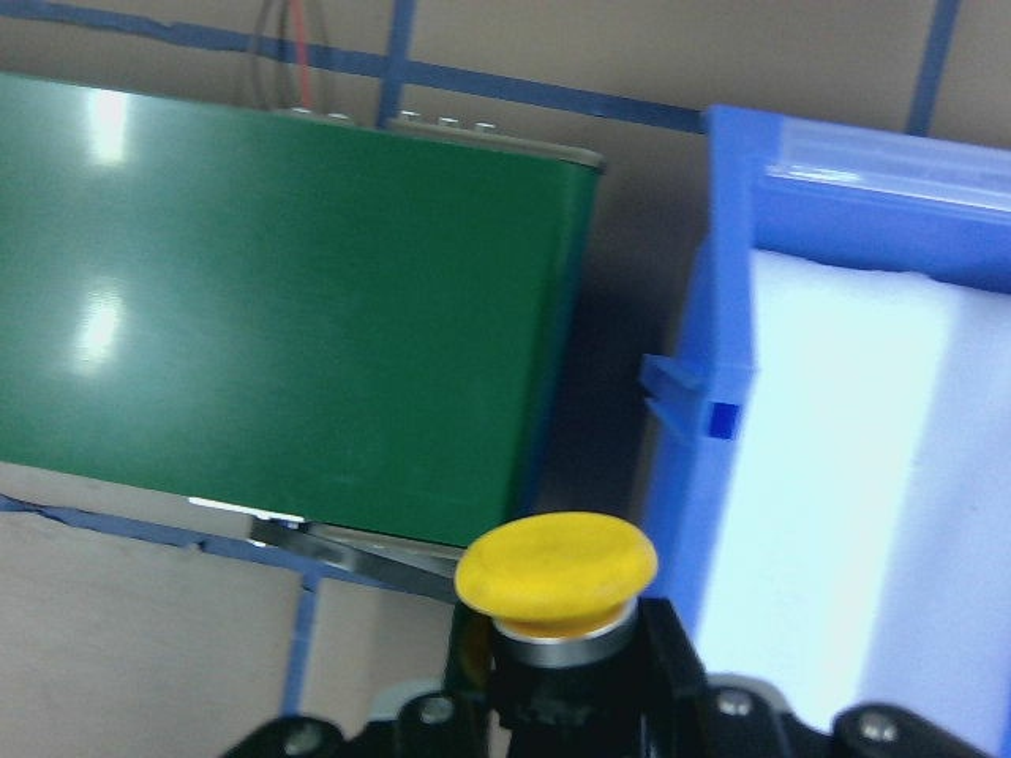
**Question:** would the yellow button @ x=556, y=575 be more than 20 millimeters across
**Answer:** Yes.

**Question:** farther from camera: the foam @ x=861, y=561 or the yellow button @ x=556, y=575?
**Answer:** The foam, by depth.

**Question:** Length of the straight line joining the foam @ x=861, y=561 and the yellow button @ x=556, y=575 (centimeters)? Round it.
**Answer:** Just about 23 centimeters.

